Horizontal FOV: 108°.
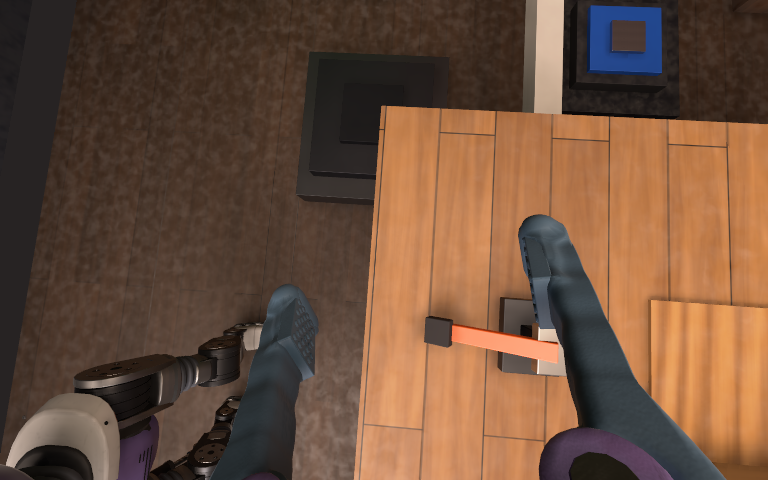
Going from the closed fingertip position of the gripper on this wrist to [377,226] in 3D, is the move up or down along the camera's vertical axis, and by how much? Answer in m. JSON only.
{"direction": "up", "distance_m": 0.044}

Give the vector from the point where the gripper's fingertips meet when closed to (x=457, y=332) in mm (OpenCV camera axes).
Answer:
(115, 142, 351)

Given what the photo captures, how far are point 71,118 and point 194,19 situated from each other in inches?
31.01

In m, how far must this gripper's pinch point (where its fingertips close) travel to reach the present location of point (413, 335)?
0.431

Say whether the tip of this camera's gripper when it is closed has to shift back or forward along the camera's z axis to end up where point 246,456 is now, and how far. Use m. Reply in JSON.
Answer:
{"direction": "back", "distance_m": 0.066}

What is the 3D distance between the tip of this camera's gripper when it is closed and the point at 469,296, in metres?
0.436

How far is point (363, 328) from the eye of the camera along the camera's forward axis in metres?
1.271

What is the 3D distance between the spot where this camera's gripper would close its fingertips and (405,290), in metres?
0.413

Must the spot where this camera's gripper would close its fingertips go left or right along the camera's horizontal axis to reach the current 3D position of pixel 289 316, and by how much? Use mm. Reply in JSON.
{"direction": "left", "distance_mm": 51}

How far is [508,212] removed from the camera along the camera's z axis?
1.785ft

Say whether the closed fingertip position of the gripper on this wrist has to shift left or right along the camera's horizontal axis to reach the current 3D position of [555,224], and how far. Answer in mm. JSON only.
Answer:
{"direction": "right", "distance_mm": 54}

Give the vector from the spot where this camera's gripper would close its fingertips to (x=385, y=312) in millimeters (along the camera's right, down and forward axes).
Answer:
(-9, 121, 402)

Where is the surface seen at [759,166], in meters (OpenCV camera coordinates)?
(0.715, -0.140, 0.535)

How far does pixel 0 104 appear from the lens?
137.4 cm

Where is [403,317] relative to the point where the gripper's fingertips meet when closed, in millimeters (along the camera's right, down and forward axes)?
(26, 130, 400)

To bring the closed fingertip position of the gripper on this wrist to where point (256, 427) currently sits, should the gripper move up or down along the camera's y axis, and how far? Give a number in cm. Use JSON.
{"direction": "down", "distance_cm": 3.2}

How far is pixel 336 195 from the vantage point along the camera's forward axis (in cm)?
119.2

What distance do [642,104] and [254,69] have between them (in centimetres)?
176.0

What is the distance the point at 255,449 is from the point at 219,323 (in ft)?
4.799

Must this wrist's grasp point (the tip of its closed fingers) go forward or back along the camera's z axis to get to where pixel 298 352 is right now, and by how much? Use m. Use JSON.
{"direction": "back", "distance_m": 0.028}
